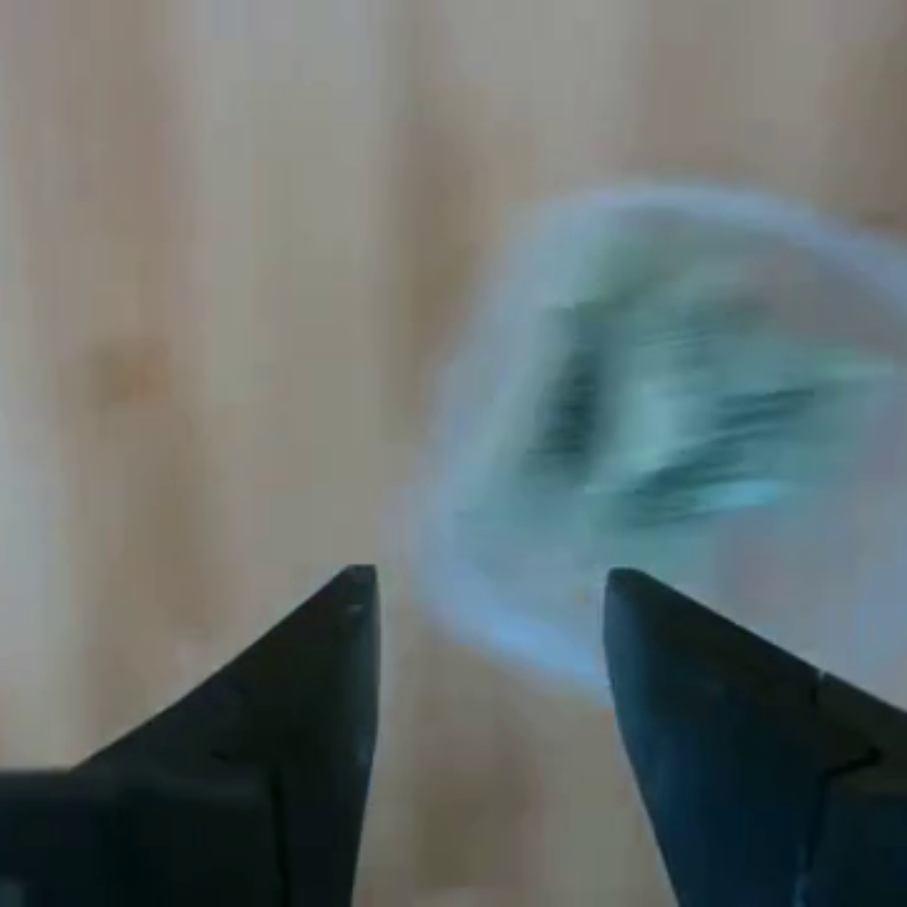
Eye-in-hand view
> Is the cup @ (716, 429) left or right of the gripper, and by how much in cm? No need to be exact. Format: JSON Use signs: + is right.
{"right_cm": 6}
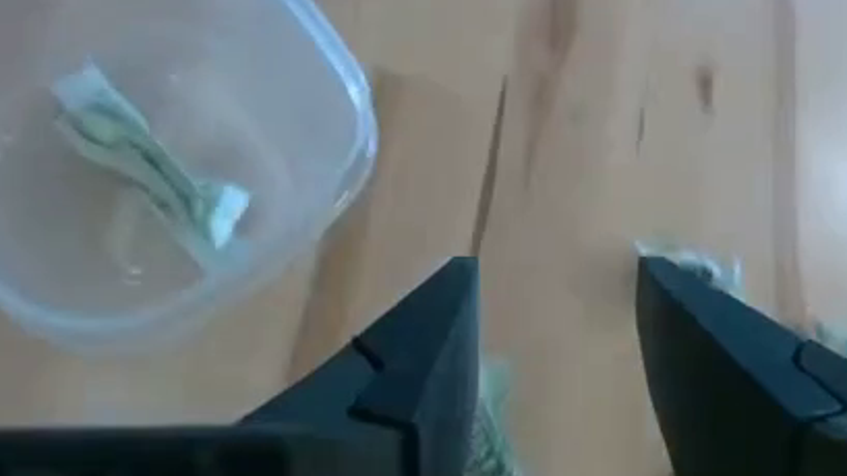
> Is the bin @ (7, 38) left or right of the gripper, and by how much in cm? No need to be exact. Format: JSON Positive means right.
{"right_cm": -14}
